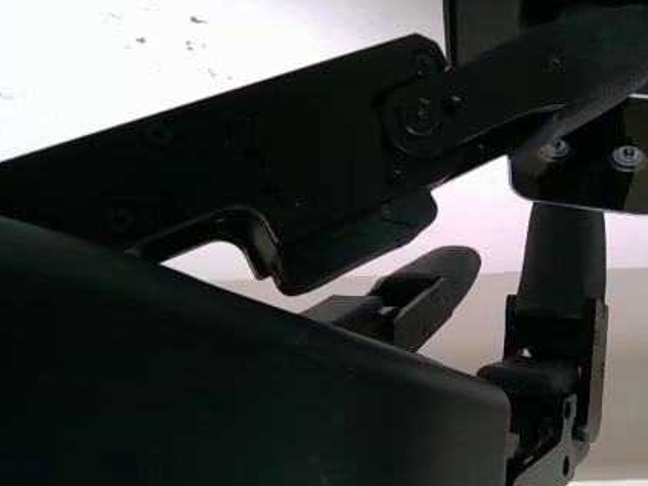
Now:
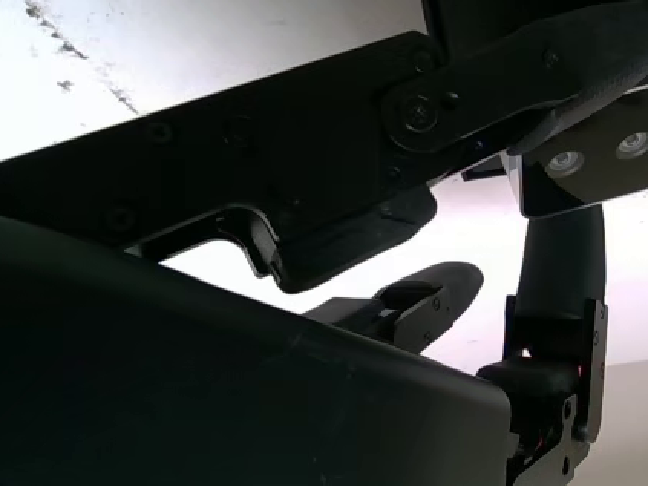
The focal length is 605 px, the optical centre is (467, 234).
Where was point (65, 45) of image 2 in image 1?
out of view
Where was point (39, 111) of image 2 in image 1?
out of view
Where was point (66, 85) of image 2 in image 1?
out of view
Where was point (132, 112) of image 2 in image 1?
out of view
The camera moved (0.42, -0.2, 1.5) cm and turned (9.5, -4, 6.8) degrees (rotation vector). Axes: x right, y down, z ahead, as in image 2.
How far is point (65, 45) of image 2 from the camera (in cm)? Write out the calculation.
In image 1: out of view, so can't triangulate
Depth by eye ~ 17.5 cm
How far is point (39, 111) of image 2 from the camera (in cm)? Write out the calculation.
In image 1: out of view, so can't triangulate
Depth by eye ~ 19.8 cm
